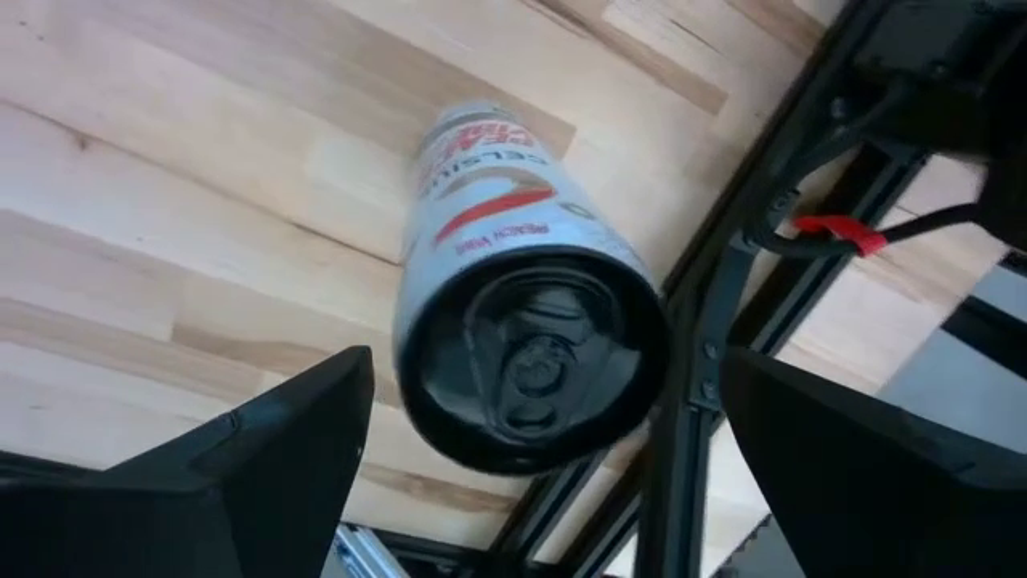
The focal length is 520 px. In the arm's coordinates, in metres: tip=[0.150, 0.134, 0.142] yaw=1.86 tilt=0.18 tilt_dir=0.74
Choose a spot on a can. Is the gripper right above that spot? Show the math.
Can: pixel (533, 336)
Going straight down, the gripper lands at: (561, 372)
Error right in the picture: about -0.006 m
Error up in the picture: about 0.012 m
Picture right, in the arm's axes = (cos(yaw), sin(yaw)) = (cos(1.86), sin(1.86)) = (-0.285, 0.958)
Picture up, in the arm's axes = (-sin(yaw), cos(yaw)) = (-0.958, -0.285)
Move = error right * picture right + error up * picture up = -0.006 * (-0.285, 0.958) + 0.012 * (-0.958, -0.285) = (-0.010, -0.009) m
Goal = tip + move = (0.150, 0.134) + (-0.010, -0.009) = (0.140, 0.125) m
Distance to move = sqrt((-0.010)^2 + (-0.009)^2) = 0.013 m
Lined up (within 0.02 m)? 0.013 < 0.02, so yes
